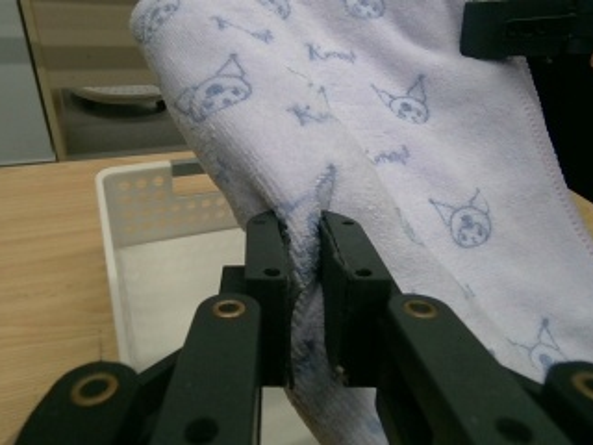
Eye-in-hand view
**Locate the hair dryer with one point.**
This photo doesn't show any hair dryer.

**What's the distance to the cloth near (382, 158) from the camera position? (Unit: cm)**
about 17.5 cm

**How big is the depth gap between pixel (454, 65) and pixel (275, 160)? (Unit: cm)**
about 8.2 cm

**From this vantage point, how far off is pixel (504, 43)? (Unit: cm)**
about 18.7 cm

